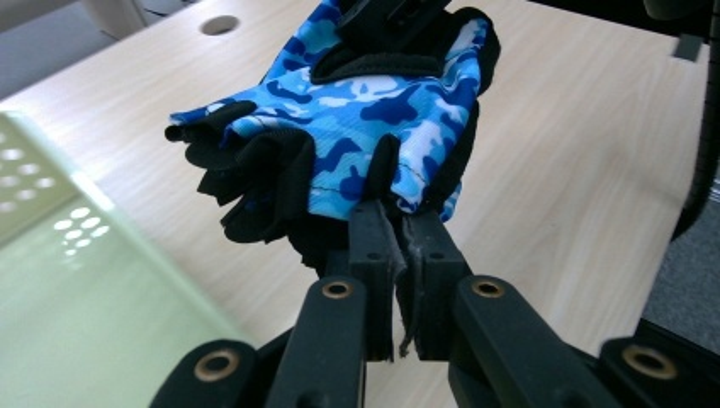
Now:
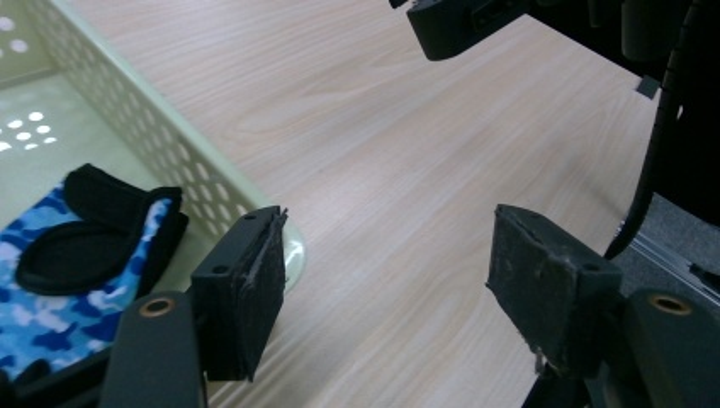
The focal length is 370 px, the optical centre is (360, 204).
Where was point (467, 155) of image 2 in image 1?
[478, 185]
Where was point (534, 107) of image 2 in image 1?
[549, 109]
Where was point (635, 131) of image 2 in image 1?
[680, 106]
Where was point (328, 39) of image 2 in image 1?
hidden
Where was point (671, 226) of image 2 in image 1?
out of view
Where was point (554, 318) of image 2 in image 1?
on the gripper
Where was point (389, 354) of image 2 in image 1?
out of view
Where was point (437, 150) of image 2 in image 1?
hidden
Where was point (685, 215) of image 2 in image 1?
out of view
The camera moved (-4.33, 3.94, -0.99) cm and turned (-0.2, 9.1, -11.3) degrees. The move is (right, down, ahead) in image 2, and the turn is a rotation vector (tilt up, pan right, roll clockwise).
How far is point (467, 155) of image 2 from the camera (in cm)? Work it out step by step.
In image 1: (478, 185)
Lens distortion: small
Without the rotation = (478, 185) rotated by (0.2, -9.1, 11.3) degrees = (418, 201)
Disparity in x = 418 − 467 = -49 px
Pixels from centre = 418 − 360 = 58 px
Depth = (focal length × move right − pixels from centre × move ahead) / disparity = (370 × (-4.33) − 58 × (-0.99)) / (-49) = (-1602.1 − (-57.42)) / (-49) = -1544.68 / (-49) = 31.5 cm
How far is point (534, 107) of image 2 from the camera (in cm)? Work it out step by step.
In image 1: (549, 109)
Lens distortion: small
Without the rotation = (549, 109) rotated by (0.2, -9.1, 11.3) degrees = (494, 145)
Disparity in x = 494 − 534 = -40 px
Pixels from centre = 494 − 360 = 134 px
Depth = (focal length × move right − pixels from centre × move ahead) / disparity = (370 × (-4.33) − 134 × (-0.99)) / (-40) = (-1602.1 − (-132.66)) / (-40) = -1469.44 / (-40) = 36.7 cm
